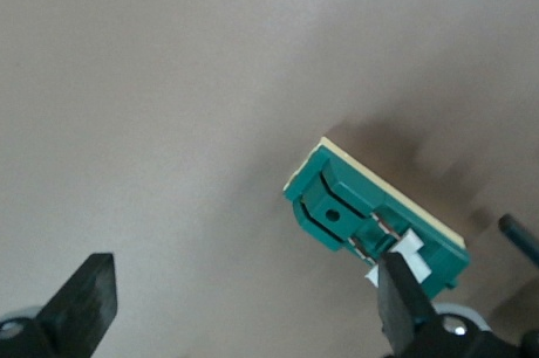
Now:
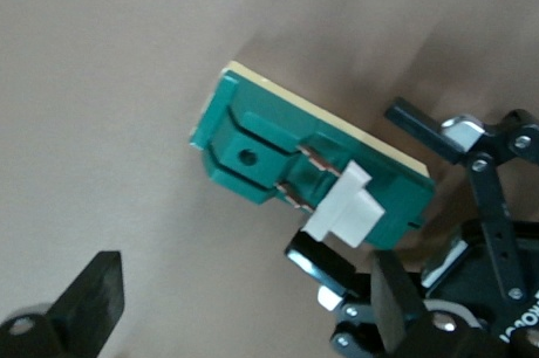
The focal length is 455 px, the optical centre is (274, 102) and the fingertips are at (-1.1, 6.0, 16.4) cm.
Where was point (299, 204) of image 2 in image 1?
[365, 256]
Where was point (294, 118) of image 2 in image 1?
[370, 190]
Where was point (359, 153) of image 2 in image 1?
[414, 224]
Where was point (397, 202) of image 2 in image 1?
[440, 266]
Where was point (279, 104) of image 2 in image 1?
[360, 178]
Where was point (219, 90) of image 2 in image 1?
[312, 159]
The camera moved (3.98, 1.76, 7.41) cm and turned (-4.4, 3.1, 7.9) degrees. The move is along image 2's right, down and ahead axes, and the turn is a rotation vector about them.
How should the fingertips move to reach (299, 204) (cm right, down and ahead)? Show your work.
Match in image 1: (365, 256)
Lens distortion: small
With the camera's turn undone = (365, 256) rotated by (4.4, -3.1, -7.9) degrees = (355, 205)
Disparity in x = 355 - 299 = 56 px
Pixels from centre = 355 - 274 = 81 px
Depth = (focal length × move right - pixels from centre × move ahead) / disparity = (455 × 3.98 - 81 × 7.41) / 56 = (1810.9 - 600.21) / 56 = 1210.69 / 56 = 21.6 cm
Right of the camera = (x - centre x) × depth / focal length = (299 - 274) × 21.6 / 455 = 1.2 cm
Down from the camera = (y - centre y) × depth / focal length = (204 - 102) × 21.6 / 455 = 4.8 cm
Offset = (right, down, depth) - fingertips = (1.2, 4.8, 21.6) - (-1.1, 6.0, 16.4) = (2.3, -1.2, 5.2) cm
Would closing now pinch that exact spot? no
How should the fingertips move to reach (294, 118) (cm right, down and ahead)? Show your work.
Match in image 1: (370, 190)
Lens distortion: small
With the camera's turn undone = (370, 190) rotated by (4.4, -3.1, -7.9) degrees = (352, 142)
Disparity in x = 352 - 294 = 58 px
Pixels from centre = 352 - 274 = 78 px
Depth = (focal length × move right - pixels from centre × move ahead) / disparity = (455 × 3.98 - 78 × 7.41) / 58 = (1810.9 - 577.98) / 58 = 1232.92 / 58 = 21.3 cm
Right of the camera = (x - centre x) × depth / focal length = (294 - 274) × 21.3 / 455 = 0.9 cm
Down from the camera = (y - centre y) × depth / focal length = (118 - 102) × 21.3 / 455 = 0.7 cm
Offset = (right, down, depth) - fingertips = (0.9, 0.7, 21.3) - (-1.1, 6.0, 16.4) = (2.0, -5.3, 4.9) cm
Would closing now pinch that exact spot? no
